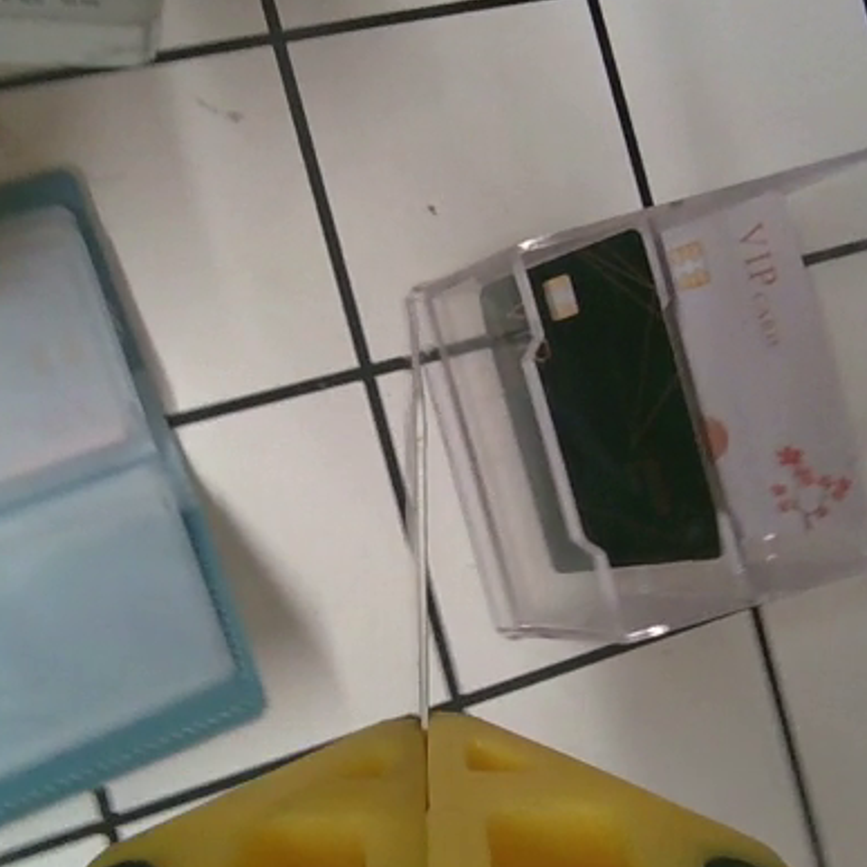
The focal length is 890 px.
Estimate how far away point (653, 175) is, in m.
0.277
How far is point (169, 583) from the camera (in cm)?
23.1
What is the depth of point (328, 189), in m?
0.255
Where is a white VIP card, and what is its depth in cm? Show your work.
Position in the image: (747, 301)
Opposite edges: (722, 209), (806, 533)
Span in the image = √((806 - 722)² + (533 - 209)²) = 335 px
Real span ≈ 8.5 cm
Distance from the camera = focal length · real span / span in the image = 890 · 8.5 / 335 = 22.6 cm
